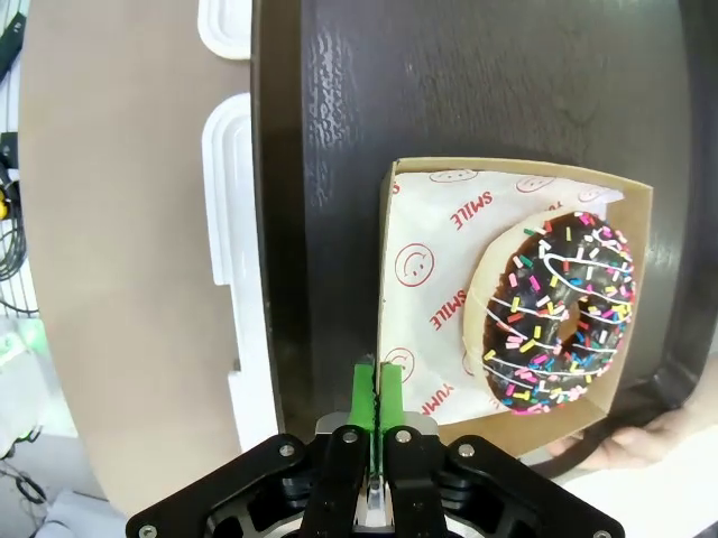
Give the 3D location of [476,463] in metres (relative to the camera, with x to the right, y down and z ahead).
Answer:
(0.028, 0.045, 0.090)

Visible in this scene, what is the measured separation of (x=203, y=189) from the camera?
378 millimetres

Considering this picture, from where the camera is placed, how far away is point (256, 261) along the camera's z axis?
40.0cm

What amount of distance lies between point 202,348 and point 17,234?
401 mm

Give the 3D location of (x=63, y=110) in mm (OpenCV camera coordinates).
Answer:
(-324, -184, 332)

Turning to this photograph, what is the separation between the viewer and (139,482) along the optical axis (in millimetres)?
472

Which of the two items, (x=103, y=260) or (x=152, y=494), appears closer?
(x=103, y=260)

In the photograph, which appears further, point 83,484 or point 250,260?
point 83,484

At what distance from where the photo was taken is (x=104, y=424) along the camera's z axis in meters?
0.44

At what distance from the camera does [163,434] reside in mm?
452

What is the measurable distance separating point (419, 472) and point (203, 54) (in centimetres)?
40.4

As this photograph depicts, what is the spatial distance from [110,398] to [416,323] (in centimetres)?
44.7

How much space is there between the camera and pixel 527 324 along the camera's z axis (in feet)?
0.50

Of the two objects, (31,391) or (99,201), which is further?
(31,391)

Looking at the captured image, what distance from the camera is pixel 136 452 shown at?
456 mm

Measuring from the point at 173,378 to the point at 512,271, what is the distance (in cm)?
41.2

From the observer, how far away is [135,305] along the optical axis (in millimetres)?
403
